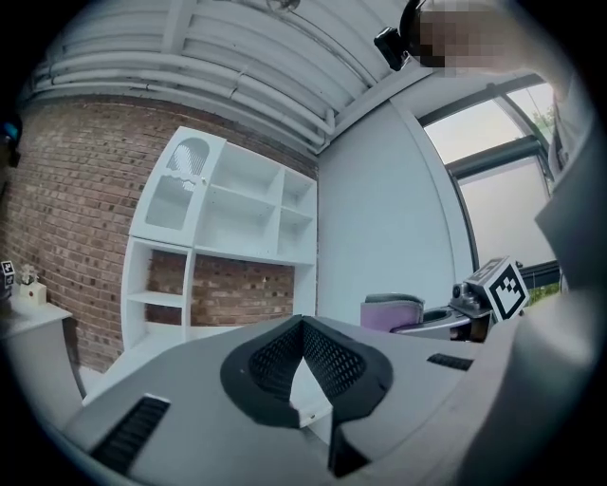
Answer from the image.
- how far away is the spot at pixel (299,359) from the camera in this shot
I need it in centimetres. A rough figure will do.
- about 9 centimetres
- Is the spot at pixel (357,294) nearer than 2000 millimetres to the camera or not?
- yes
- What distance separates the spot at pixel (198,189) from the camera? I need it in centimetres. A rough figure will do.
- about 58 centimetres
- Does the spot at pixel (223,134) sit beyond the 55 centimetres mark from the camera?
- yes
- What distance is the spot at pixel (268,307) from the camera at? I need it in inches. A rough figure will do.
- about 41 inches
